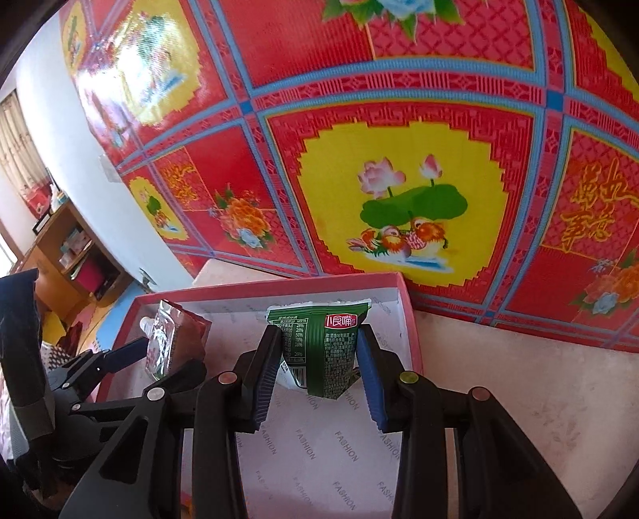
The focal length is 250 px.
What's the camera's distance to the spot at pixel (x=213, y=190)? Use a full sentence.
The range from the camera to the spot at pixel (x=213, y=190) is 7.0 inches.
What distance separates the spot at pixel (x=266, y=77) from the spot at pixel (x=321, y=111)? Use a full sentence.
The distance separating the spot at pixel (x=266, y=77) and the spot at pixel (x=321, y=111) is roughly 1.3 inches.
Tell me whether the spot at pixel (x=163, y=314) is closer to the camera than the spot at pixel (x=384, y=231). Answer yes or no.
No
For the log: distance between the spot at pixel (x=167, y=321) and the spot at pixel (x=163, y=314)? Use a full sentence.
In the real scene, the spot at pixel (x=167, y=321) and the spot at pixel (x=163, y=314) are separated by 0.4 inches, point to point.
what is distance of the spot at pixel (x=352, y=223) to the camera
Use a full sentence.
Measured from the camera, the spot at pixel (x=352, y=223) is 5.8 inches away.
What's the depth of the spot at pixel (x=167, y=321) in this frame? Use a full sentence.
The scene depth at the spot at pixel (x=167, y=321) is 6.1 inches.
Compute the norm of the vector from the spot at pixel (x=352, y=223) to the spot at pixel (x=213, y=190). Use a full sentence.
As the crow flies, the spot at pixel (x=352, y=223) to the spot at pixel (x=213, y=190) is 4.5 inches.
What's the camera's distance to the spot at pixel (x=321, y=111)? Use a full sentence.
The distance from the camera to the spot at pixel (x=321, y=111) is 3.9 inches.
